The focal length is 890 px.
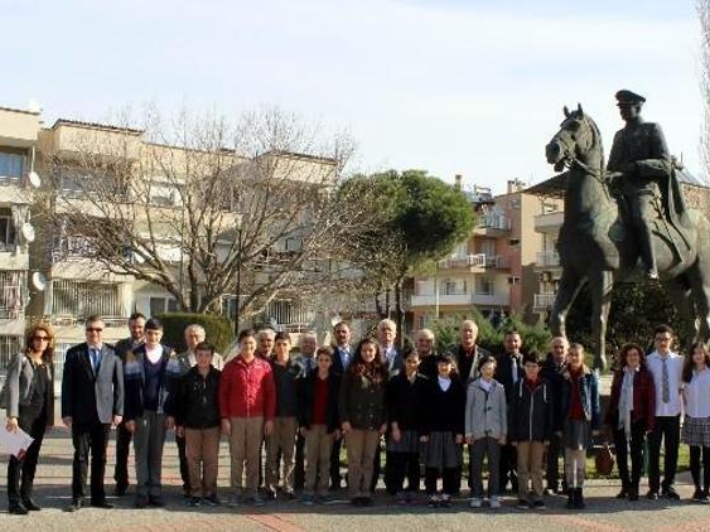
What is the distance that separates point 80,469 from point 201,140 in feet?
71.2

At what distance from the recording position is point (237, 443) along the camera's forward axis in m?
9.02

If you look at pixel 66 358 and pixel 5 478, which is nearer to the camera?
pixel 66 358

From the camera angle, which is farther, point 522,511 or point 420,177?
point 420,177

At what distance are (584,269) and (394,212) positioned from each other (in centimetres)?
2496

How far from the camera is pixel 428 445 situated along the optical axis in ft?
30.0

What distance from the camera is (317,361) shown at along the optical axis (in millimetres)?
9683

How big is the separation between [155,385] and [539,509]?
4.04m

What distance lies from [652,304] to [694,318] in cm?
794

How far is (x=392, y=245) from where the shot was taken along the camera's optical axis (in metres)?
36.7

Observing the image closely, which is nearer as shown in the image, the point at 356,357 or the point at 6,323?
the point at 356,357

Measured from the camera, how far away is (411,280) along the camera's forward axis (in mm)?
58845

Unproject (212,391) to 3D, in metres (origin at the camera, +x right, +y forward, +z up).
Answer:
(-1.44, 9.08, -1.27)

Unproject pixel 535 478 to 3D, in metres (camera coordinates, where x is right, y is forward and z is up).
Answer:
(1.85, 9.05, -2.18)

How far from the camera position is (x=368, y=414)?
9.03 metres

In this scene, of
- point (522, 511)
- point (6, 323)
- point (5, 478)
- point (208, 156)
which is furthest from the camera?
point (6, 323)

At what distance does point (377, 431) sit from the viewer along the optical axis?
29.9 feet

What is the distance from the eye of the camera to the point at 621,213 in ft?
37.9

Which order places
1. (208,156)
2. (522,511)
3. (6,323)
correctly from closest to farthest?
(522,511) → (208,156) → (6,323)

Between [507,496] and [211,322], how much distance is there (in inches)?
566

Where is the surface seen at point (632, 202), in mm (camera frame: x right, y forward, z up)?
(3665, 11634, 841)

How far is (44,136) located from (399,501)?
3498 centimetres

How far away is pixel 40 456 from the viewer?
12.7m
